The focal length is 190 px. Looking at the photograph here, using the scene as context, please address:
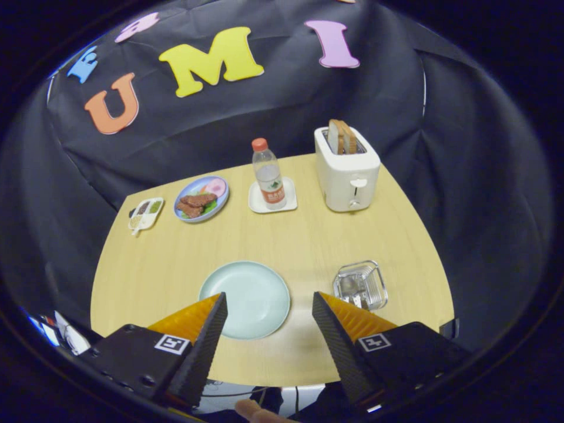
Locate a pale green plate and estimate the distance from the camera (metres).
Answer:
[248, 288], 0.377 metres

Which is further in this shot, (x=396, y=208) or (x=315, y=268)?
(x=396, y=208)

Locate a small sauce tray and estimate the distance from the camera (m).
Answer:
[145, 213], 0.582 m

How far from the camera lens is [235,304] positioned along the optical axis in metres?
0.352

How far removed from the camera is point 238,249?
1.506ft

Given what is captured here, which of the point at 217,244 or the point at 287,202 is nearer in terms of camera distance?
the point at 217,244

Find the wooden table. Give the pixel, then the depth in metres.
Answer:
[301, 235], 0.464 metres

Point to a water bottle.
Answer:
[267,174]

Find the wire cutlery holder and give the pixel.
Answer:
(360, 285)

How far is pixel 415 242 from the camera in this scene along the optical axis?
386mm

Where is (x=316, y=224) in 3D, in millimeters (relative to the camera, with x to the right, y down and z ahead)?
(88, 38, 478)

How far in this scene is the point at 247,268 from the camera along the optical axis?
0.404 meters

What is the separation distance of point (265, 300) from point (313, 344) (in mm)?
150

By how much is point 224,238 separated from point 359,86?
812 mm

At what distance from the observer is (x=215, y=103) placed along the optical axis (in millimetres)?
570

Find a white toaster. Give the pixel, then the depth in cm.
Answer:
(347, 170), 36.9 cm

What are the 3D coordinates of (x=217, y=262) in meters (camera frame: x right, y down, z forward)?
(-0.160, 0.146, 0.439)

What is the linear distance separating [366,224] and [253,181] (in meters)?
0.396

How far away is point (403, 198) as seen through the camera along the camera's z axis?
48.7cm

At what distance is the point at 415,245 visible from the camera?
14.95 inches

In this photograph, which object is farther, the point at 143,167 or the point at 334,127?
the point at 143,167

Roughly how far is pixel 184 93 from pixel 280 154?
515 mm

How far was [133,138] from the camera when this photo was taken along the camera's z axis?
0.589 meters
